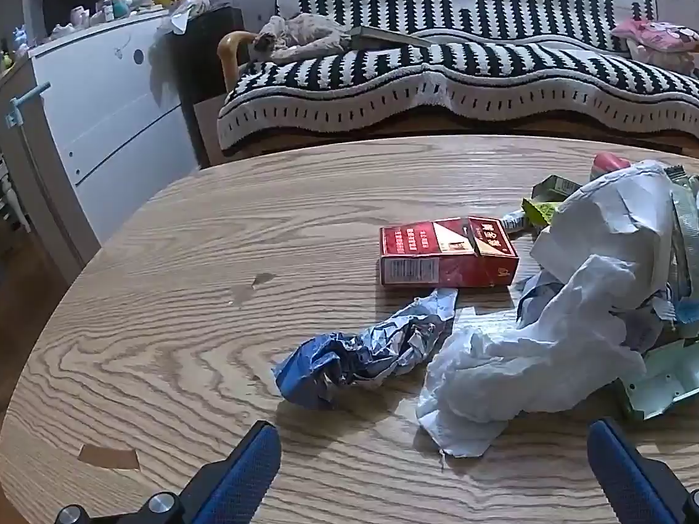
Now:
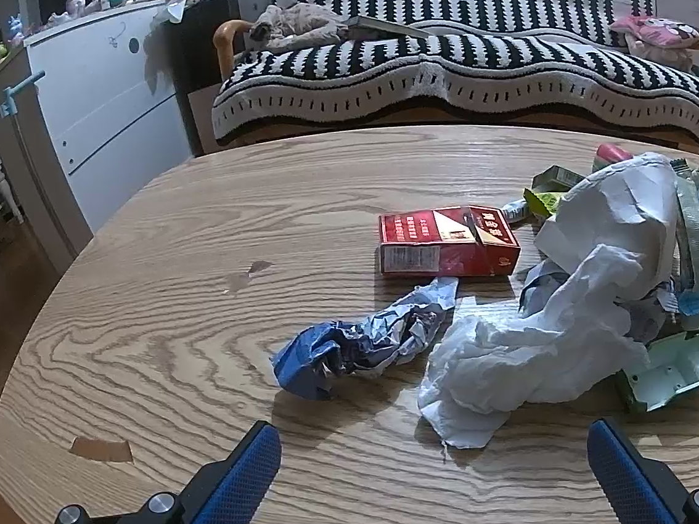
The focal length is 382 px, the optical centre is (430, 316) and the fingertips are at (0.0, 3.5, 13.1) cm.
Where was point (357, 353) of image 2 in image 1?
[357, 364]
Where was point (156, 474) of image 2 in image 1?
[163, 481]
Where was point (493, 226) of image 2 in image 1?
[492, 237]
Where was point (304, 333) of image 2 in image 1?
[305, 344]
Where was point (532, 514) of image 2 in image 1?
[530, 522]
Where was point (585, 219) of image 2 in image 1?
[579, 229]
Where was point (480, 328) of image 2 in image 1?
[475, 339]
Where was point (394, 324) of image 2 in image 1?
[393, 335]
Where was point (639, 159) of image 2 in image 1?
[633, 169]
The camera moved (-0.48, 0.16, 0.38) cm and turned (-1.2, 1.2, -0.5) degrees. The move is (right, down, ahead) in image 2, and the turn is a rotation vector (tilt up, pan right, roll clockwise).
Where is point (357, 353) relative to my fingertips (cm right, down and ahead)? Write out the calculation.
Match in image 1: (357, 364)
Lens distortion: small
With the camera's turn undone = (357, 364) rotated by (1.2, -1.2, 0.5) degrees = (348, 355)
Shift in x = 348 - 357 = -9 px, too small to triangulate
Estimated depth ≈ 18.2 cm
Right of the camera = (x - centre x) × depth / focal length = (357 - 430) × 18.2 / 382 = -3.5 cm
Down from the camera = (y - centre y) × depth / focal length = (353 - 316) × 18.2 / 382 = 1.8 cm
Offset = (right, down, depth) - fingertips = (-3.5, 1.8, 18.2) - (0.0, 3.5, 13.1) = (-3.5, -1.7, 5.1) cm
Between the fingers? no
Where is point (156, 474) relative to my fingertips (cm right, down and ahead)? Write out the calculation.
Match in image 1: (163, 481)
Lens distortion: too large to triangulate
Estimated depth ≈ 15.9 cm
Right of the camera ≈ -15.3 cm
Down from the camera ≈ 8.9 cm
Offset = (right, down, depth) - fingertips = (-15.3, 8.9, 15.9) - (0.0, 3.5, 13.1) = (-15.3, 5.4, 2.8) cm
Between the fingers? no
